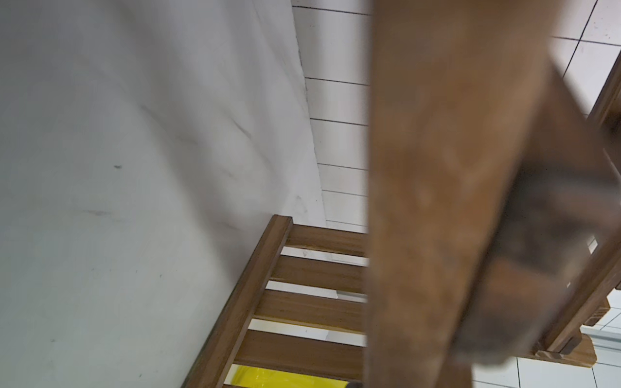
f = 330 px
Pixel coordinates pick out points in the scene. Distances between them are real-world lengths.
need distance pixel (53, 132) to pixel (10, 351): 0.074 metres
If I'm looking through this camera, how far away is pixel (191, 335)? 0.244 metres
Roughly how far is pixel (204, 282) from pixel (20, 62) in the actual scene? 0.154 metres
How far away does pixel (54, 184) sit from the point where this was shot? 0.148 metres
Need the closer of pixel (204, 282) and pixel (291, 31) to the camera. pixel (204, 282)
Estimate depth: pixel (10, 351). 0.141 metres
